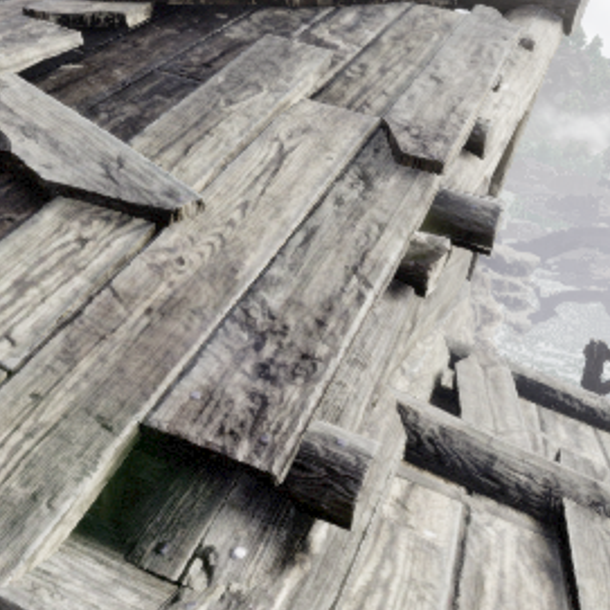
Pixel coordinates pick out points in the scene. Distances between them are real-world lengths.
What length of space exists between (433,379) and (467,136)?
1711 mm

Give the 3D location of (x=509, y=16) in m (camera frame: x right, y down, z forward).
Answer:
(1.47, -2.07, 5.05)

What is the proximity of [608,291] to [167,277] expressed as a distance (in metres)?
63.7

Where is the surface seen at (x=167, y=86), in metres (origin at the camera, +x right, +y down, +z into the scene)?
(-0.65, -1.05, 3.43)

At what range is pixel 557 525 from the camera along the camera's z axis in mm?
3195

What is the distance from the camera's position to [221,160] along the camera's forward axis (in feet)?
9.16

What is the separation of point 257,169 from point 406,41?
6.34 ft

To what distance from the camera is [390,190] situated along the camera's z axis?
2842 mm

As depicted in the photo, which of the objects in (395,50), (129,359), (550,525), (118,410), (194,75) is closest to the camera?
(118,410)

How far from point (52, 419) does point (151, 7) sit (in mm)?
3070

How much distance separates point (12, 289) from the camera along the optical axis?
2167 millimetres

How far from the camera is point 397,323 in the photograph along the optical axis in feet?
8.25

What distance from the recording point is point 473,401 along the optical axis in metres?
4.15

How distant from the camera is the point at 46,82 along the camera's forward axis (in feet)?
11.0

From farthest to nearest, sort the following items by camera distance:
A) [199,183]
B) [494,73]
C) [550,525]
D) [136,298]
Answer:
[494,73] > [550,525] > [199,183] > [136,298]

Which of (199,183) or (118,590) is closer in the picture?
(118,590)

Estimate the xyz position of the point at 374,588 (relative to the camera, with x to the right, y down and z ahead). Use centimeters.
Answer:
(21, 85, 218)

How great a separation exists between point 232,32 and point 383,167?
1655 millimetres

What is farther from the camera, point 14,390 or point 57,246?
point 57,246

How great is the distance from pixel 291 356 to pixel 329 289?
1.13 ft

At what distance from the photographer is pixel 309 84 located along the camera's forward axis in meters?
3.44

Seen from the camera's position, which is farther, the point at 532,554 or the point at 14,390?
the point at 532,554

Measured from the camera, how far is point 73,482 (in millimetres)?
1698
